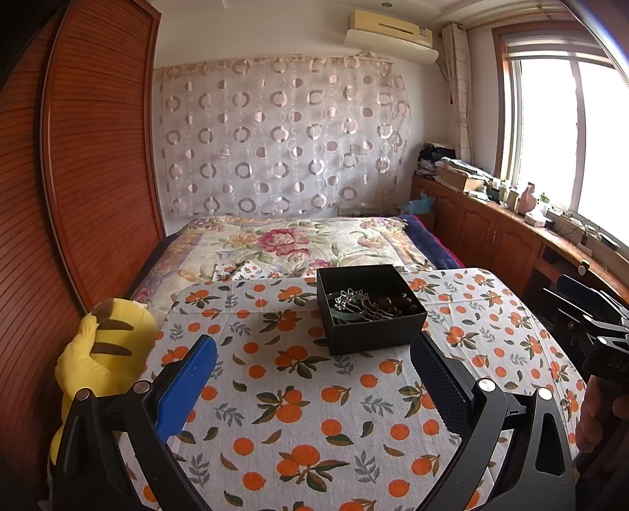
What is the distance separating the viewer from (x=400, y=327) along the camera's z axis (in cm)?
28.8

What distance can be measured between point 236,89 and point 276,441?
2.260 m

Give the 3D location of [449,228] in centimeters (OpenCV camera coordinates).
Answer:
(110.2, -32.0, 173.5)

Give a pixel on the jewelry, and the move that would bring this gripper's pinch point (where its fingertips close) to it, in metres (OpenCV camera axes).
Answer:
(363, 304), offset (0.075, 0.022, 0.229)

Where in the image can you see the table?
[298,424]

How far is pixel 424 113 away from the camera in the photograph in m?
1.850

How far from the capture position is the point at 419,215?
188.2cm

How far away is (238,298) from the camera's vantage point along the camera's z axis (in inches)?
15.76

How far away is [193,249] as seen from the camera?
1.055 metres

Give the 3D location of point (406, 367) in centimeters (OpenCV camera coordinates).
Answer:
(12.0, 13.0, 27.9)

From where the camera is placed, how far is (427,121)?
1.895 meters

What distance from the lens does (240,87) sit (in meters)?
1.559

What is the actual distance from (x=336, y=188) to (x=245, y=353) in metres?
2.066

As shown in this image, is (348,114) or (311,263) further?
(348,114)

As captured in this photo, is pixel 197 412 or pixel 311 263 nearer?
pixel 197 412

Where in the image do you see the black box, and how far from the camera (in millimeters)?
[372,337], 289 millimeters

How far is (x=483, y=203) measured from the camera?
4.393ft

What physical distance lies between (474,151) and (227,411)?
2.491m

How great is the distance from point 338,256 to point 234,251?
501 millimetres

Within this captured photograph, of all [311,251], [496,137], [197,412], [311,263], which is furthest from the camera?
[496,137]
